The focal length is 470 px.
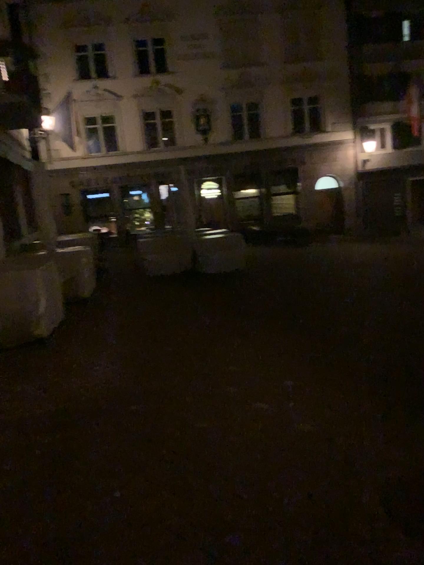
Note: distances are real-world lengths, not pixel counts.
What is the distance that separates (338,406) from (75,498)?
2.06m

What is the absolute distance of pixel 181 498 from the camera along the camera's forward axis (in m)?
2.55

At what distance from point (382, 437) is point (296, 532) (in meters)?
1.19

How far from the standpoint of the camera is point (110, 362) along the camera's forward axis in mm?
4781

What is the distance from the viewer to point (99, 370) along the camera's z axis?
4.53 m

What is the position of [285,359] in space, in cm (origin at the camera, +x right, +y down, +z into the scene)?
(75, 84, 475)

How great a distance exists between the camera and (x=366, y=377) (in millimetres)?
4203

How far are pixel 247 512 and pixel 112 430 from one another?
1.27 metres

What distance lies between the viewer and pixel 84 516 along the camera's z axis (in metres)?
2.42

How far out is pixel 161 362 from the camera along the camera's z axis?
477cm

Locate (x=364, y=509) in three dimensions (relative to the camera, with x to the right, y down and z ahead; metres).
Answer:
(0.79, 1.20, 2.42)

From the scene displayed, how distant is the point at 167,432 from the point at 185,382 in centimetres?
97

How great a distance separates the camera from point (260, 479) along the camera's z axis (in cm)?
271

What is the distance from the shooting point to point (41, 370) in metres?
4.54

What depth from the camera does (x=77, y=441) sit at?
10.5ft

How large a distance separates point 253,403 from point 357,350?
1642 millimetres

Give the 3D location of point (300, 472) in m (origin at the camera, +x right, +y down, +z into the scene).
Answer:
(0.53, 1.16, 2.77)
